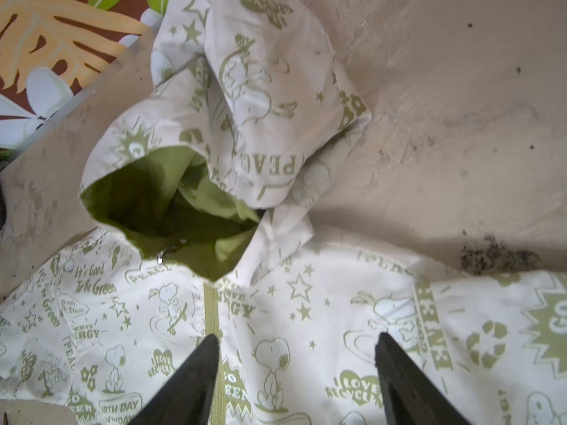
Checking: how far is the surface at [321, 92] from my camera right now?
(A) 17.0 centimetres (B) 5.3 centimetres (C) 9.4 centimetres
A
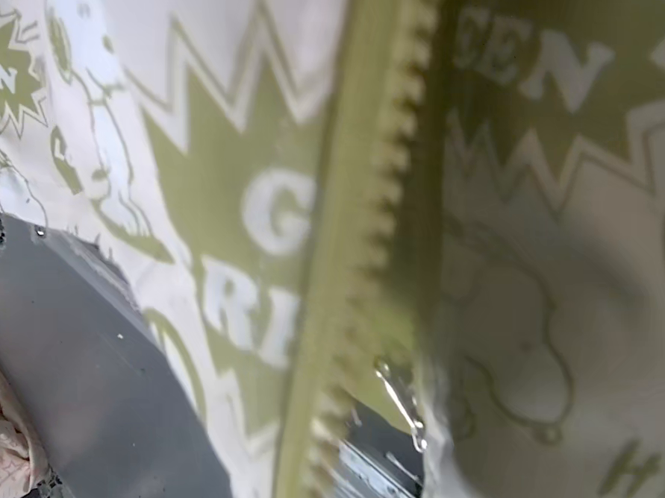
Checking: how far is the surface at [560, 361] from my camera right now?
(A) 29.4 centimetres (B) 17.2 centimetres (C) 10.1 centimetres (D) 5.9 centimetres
C
